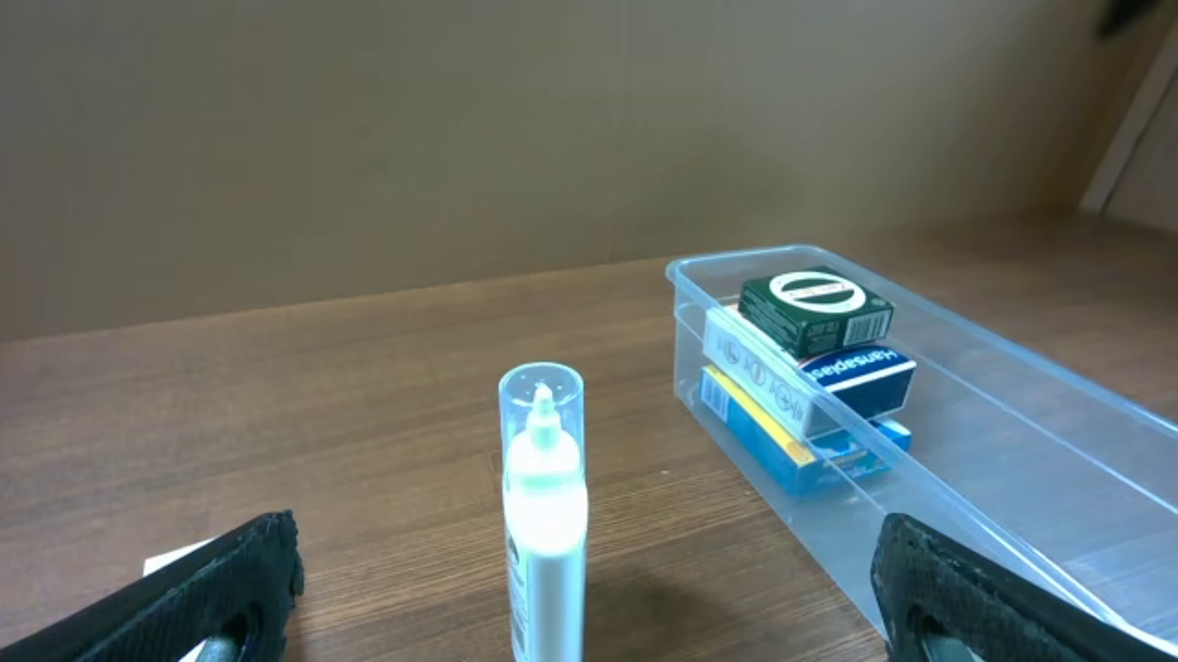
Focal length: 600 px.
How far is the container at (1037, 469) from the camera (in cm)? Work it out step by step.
Actual size: about 16.3 cm
Edge pixels: (850, 597), (985, 330)
Apparent size = sqrt((985 - 850)^2 + (597 - 330)^2) = 299 px
Distance = focal length * actual size / apparent size = 600 * 16.3 / 299 = 32.7 cm
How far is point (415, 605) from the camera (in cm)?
28.8
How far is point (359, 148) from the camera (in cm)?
53.0
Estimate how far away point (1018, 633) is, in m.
0.064
